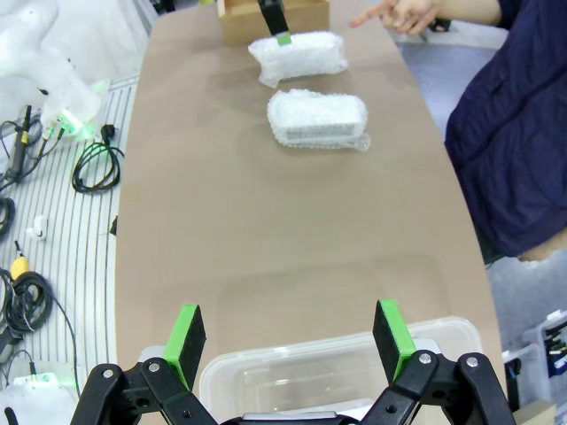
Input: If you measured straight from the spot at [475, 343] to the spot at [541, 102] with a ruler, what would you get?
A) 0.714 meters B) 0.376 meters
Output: B
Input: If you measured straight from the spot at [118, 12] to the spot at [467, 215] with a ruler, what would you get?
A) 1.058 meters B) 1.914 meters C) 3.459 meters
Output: B
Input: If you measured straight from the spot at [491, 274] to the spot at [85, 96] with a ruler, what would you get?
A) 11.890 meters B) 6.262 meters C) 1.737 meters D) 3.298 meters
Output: C
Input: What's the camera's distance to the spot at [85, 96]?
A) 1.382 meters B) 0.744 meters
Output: B
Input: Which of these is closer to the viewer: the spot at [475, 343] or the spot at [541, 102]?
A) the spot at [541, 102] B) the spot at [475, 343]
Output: B
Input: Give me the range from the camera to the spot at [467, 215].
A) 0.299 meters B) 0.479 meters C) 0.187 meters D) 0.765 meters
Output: B
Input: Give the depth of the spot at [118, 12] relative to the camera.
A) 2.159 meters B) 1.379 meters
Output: B
